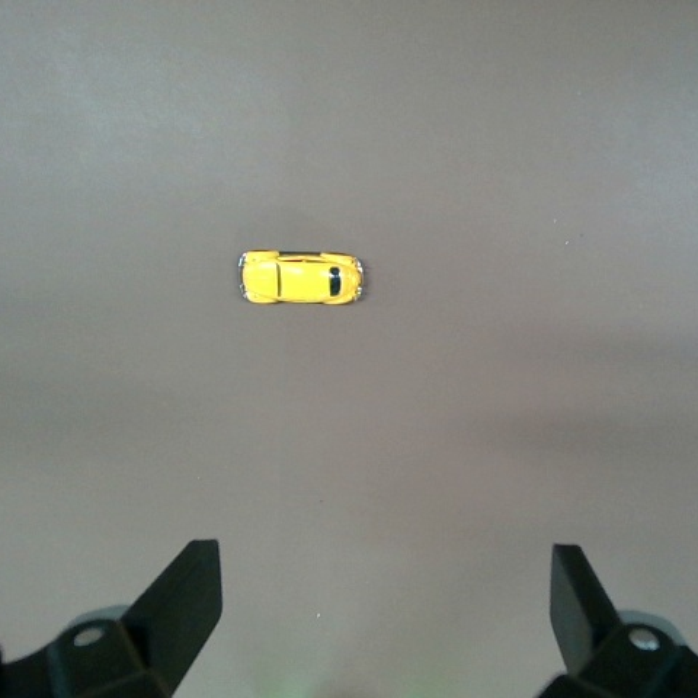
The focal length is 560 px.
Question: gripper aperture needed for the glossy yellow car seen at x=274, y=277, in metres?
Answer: 0.046 metres, roughly.

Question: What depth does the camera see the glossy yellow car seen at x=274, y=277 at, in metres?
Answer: That's 0.498 metres.

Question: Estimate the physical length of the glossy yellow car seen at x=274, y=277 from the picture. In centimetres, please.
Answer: Best guess, 10.9 centimetres.

